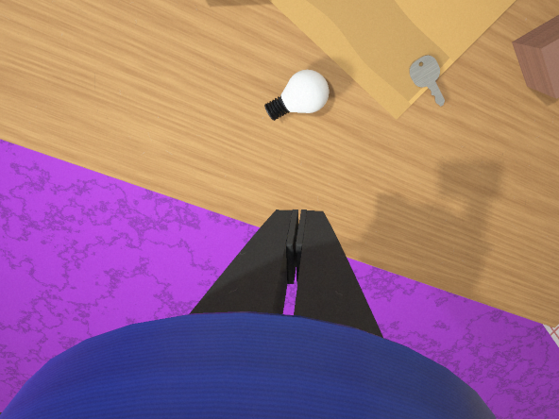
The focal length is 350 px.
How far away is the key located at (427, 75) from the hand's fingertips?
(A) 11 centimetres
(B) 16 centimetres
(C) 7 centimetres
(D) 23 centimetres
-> (D) 23 centimetres
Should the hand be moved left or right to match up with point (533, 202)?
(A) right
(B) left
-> (A) right
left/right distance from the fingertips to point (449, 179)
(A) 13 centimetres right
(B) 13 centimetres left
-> (A) 13 centimetres right
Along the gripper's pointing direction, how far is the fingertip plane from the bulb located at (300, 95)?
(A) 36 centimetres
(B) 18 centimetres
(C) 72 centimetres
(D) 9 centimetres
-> (B) 18 centimetres
